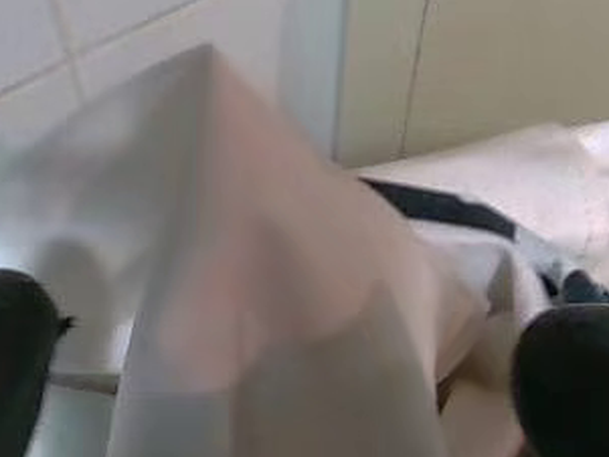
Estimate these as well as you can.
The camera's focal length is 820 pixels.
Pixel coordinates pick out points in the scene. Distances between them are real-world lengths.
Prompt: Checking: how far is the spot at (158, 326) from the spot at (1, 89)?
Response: 0.288 meters

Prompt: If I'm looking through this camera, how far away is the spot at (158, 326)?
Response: 0.117 meters

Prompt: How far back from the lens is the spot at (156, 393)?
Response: 0.112 meters

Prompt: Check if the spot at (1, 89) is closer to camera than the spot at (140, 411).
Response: no

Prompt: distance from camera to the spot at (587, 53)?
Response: 0.362 meters

